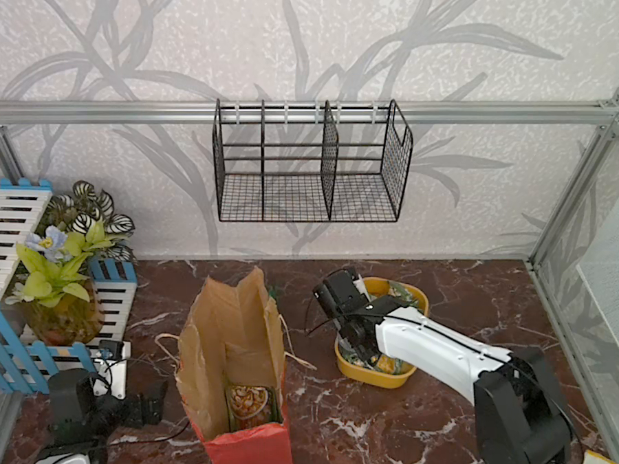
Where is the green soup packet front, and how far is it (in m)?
(250, 405), 0.959 m
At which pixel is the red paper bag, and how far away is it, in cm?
(234, 361), 102.1 cm
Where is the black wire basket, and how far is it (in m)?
(272, 162), 1.081 m
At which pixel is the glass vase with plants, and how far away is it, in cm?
(80, 222), 90.0 cm
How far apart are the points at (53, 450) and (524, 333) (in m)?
0.949
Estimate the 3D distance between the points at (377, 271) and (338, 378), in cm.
32.2
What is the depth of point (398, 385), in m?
1.006
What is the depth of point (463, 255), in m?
1.286
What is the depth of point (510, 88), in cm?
95.8
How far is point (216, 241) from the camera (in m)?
1.248
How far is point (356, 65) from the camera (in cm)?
92.5
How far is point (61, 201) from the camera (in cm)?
97.5
